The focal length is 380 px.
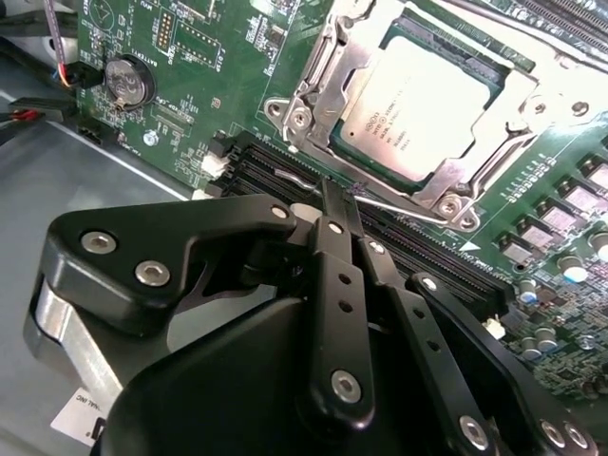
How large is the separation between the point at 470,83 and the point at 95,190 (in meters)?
0.164

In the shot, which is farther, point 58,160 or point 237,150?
point 58,160

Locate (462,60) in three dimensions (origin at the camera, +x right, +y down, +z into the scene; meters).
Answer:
(0.052, -0.054, 0.122)

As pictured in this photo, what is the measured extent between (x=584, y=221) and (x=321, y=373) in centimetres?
13.4

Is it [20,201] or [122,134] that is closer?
[20,201]

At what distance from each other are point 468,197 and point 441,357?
0.085 meters

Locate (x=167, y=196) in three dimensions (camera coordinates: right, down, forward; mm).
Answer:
(-69, -15, 191)

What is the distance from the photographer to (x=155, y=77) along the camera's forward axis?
0.167 meters

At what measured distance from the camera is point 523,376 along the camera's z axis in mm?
88

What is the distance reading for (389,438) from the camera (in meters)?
0.067

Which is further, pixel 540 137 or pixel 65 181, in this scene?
pixel 65 181

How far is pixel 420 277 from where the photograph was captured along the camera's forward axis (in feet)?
0.398

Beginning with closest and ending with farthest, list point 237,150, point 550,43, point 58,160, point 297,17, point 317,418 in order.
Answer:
point 317,418, point 550,43, point 297,17, point 237,150, point 58,160

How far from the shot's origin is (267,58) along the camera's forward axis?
0.147m

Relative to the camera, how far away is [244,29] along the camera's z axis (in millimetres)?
143

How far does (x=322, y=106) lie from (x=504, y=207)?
0.083 meters

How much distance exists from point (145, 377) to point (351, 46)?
0.118m

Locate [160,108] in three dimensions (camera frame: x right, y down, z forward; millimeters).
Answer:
(-67, -55, 175)

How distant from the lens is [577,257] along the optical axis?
15.0 centimetres

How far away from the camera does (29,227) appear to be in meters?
0.149

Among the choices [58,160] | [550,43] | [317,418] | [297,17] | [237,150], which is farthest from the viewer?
[58,160]

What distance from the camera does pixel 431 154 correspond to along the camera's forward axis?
0.458 feet

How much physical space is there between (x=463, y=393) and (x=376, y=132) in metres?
0.096
